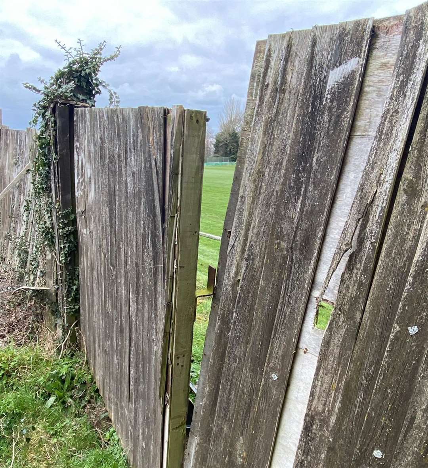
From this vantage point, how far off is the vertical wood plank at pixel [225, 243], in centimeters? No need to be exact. About 221 cm.
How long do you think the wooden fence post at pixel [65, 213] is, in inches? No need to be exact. About 64 in.
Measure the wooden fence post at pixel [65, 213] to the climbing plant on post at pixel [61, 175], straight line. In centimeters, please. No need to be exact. About 27 cm.
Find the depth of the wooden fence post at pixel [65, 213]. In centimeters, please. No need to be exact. About 356 cm.
